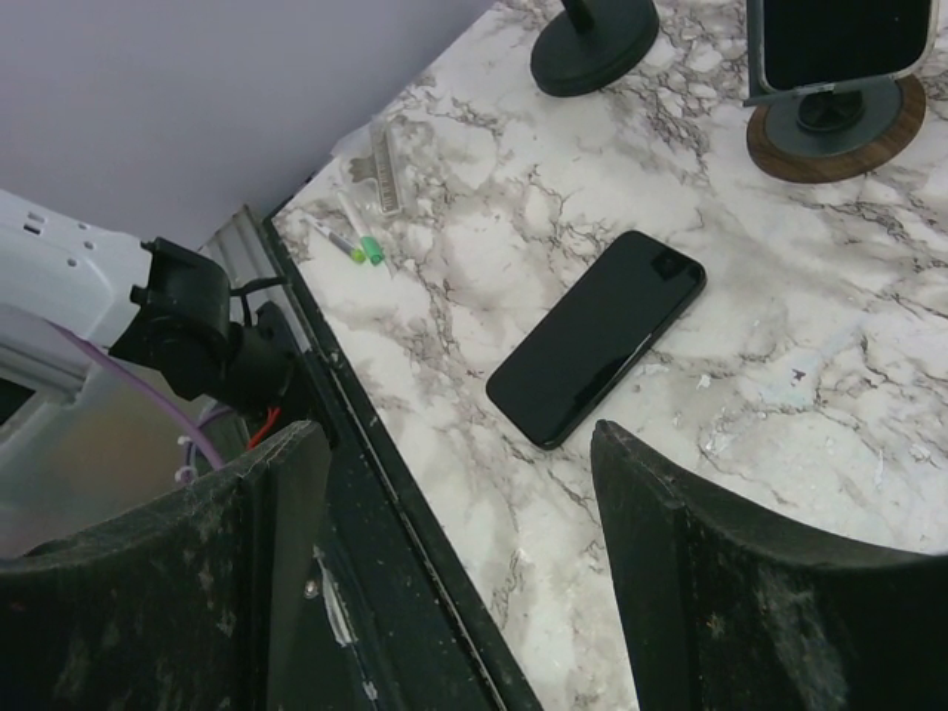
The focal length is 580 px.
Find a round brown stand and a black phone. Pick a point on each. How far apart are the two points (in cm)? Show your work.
Round brown stand: pixel (794, 169), depth: about 34.8 cm
Black phone: pixel (640, 285), depth: about 36.0 cm
Gap across the image: about 11.4 cm
Depth gap = 36.0 - 34.8 = 1.2 cm
Distance = sqrt(gap across the image^2 + depth gap^2) = sqrt(11.4^2 + 1.2^2) = 11.5 cm
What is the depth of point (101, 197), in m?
0.61
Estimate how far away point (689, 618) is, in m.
0.08
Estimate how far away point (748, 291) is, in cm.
33.3
